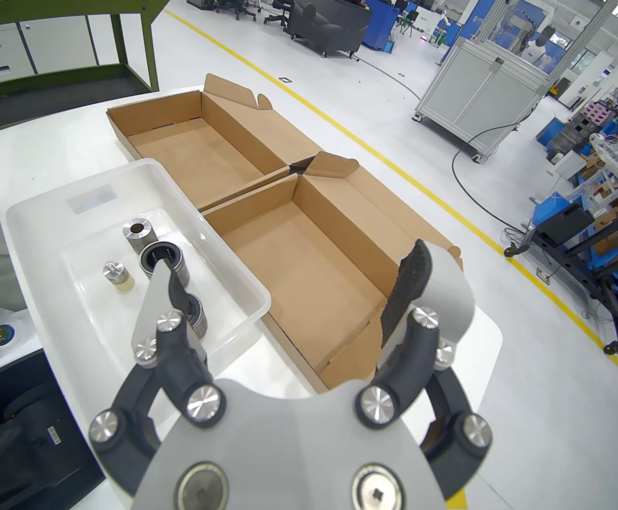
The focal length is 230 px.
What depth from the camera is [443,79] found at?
7.513ft

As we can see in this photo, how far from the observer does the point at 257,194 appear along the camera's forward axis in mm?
410

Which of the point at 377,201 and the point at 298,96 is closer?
the point at 377,201

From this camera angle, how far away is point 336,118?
6.923 feet

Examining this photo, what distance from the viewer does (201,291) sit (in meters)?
0.359

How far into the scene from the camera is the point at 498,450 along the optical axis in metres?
0.874

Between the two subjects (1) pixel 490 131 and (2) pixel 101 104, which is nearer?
(2) pixel 101 104

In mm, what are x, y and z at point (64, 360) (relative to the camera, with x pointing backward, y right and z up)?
(-210, -234, -113)

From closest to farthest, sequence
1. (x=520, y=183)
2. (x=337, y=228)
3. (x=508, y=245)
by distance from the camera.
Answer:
1. (x=337, y=228)
2. (x=508, y=245)
3. (x=520, y=183)

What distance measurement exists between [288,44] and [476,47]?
2.310 metres

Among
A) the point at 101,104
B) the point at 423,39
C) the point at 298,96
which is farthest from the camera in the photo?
the point at 423,39

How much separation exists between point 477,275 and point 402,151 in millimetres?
1266

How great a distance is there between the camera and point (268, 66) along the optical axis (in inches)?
94.76

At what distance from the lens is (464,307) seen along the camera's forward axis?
0.078 metres

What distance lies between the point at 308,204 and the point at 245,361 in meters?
0.306

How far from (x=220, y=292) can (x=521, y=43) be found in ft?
11.134

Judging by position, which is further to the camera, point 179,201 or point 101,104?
point 101,104

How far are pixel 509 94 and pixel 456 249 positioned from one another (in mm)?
2606

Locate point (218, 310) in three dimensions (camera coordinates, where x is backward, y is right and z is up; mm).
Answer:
(-350, -127, -100)

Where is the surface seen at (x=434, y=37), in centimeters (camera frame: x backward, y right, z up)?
(-496.4, 308.6, 482.4)

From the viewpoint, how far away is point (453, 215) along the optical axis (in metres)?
1.732

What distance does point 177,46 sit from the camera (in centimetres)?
214.3

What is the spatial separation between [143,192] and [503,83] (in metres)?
3.061
